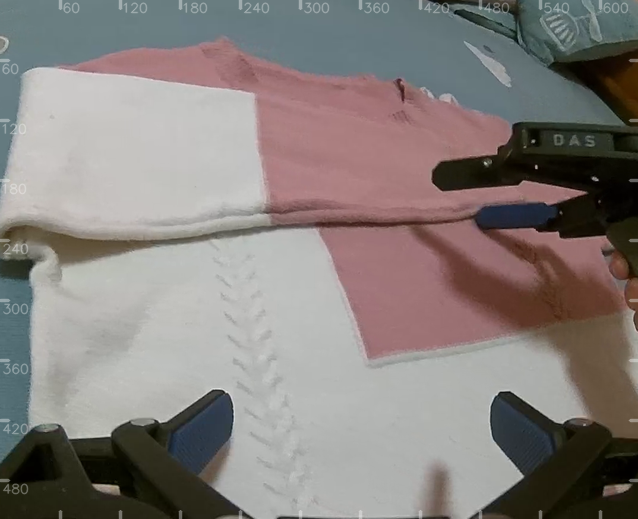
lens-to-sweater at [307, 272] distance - 22.7 centimeters.
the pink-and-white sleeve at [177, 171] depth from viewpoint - 23.1 centimeters.
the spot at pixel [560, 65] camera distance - 93.0 centimeters.
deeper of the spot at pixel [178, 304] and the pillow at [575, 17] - The pillow at [575, 17].
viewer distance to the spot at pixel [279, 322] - 20.2 centimeters.
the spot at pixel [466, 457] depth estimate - 18.9 centimeters.
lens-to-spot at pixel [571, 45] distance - 80.8 centimeters.
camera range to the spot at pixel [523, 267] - 30.1 centimeters.
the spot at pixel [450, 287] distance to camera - 25.9 centimeters.
